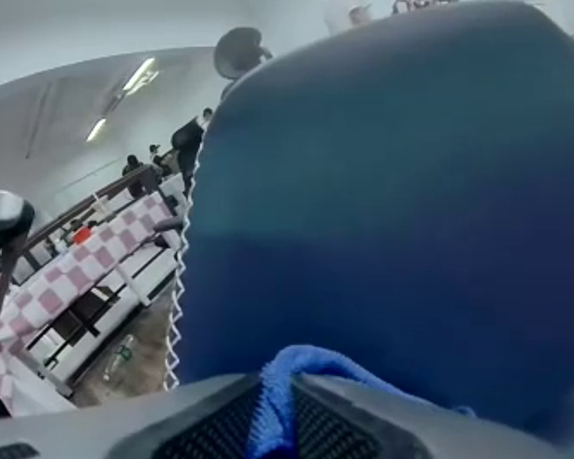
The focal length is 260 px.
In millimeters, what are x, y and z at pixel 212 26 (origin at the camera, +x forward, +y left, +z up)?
(3261, 1080, 3038)

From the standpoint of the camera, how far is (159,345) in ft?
4.825

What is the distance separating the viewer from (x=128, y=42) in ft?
7.117

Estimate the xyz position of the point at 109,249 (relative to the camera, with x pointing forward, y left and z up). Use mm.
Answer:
(980, 764, -78)

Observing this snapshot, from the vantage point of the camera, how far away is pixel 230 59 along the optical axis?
0.763 m

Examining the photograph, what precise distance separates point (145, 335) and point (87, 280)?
96.3cm

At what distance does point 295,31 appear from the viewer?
4163mm

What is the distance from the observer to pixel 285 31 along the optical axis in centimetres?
420.7

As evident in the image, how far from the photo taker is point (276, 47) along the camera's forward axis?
443.3 cm

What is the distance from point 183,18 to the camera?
2820 millimetres

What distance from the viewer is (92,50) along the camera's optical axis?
72.52 inches

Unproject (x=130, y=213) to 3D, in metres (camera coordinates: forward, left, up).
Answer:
(1.091, 0.727, 0.083)

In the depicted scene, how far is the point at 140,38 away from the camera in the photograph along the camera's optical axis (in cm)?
229.1
